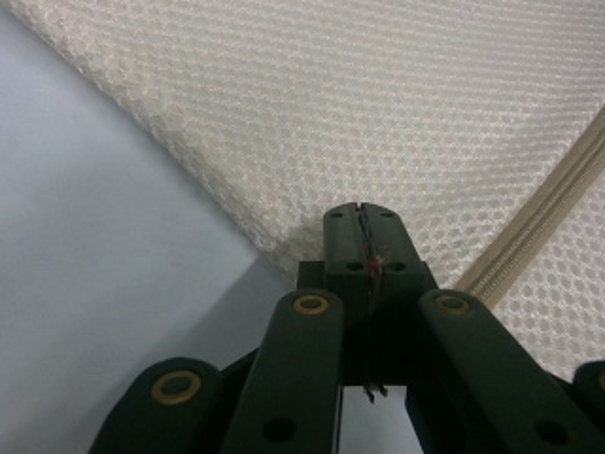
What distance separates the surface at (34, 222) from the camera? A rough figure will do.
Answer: 10 cm
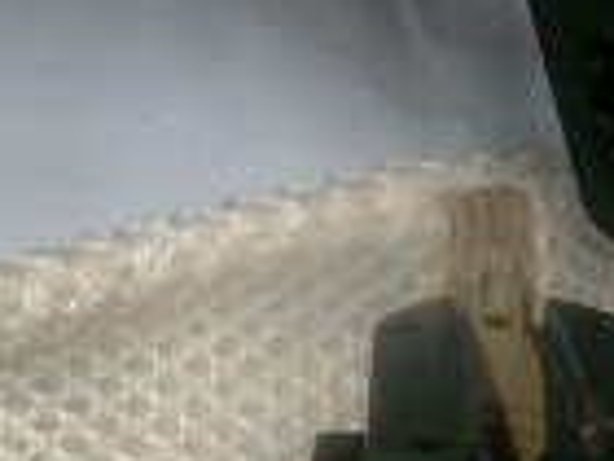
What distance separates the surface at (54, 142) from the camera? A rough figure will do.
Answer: 14 cm
